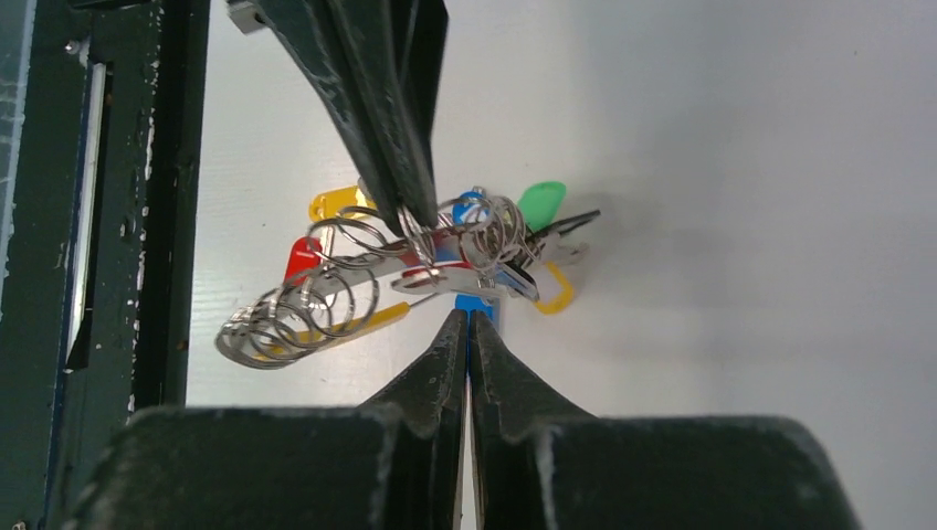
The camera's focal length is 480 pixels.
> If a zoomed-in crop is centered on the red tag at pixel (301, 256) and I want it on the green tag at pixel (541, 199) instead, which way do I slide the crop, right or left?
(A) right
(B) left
A
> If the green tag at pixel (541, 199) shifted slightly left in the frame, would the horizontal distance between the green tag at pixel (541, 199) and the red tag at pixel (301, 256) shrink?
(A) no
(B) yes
B
